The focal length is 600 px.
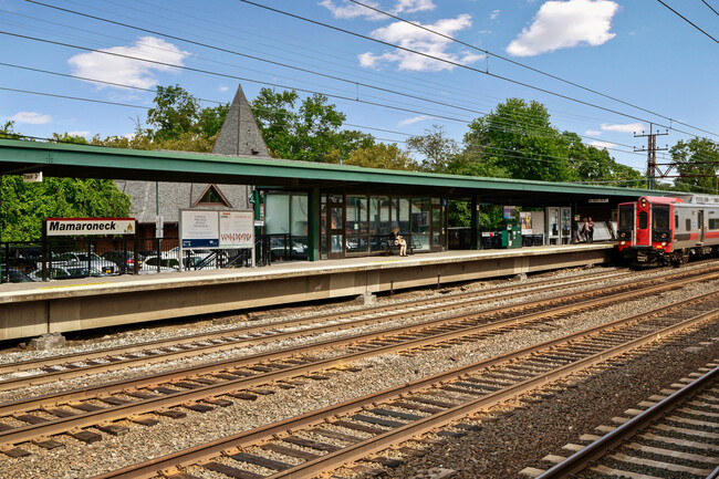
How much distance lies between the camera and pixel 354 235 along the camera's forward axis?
21844 millimetres

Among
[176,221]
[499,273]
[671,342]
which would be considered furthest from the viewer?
[176,221]

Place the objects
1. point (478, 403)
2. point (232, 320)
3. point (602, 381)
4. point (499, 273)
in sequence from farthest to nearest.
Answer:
point (499, 273) → point (232, 320) → point (602, 381) → point (478, 403)

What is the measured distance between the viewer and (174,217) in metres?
46.6

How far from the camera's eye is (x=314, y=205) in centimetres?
2014

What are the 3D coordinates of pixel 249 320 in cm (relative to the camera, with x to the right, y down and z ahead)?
(-276, 202, 1509)

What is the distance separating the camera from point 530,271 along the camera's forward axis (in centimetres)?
2659

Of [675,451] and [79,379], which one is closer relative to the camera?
[675,451]

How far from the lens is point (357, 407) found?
721 centimetres

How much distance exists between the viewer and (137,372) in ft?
31.0

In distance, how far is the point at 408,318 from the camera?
14.7 m

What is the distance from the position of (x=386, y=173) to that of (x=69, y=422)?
1358 cm

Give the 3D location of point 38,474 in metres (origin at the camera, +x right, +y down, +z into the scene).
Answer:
(-2.92, 2.13, 5.48)

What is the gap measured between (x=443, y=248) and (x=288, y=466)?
2103cm

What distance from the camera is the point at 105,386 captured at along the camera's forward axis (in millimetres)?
8008

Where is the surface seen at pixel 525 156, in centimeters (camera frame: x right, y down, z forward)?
(1969, -981, 7125)

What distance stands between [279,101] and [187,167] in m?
66.0

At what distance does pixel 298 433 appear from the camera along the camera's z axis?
6.42m

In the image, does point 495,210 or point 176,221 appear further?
point 495,210

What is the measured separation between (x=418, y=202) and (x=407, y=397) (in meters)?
16.9

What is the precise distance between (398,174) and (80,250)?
964cm

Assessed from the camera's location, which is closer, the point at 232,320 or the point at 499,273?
the point at 232,320

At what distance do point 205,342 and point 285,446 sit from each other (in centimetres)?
621
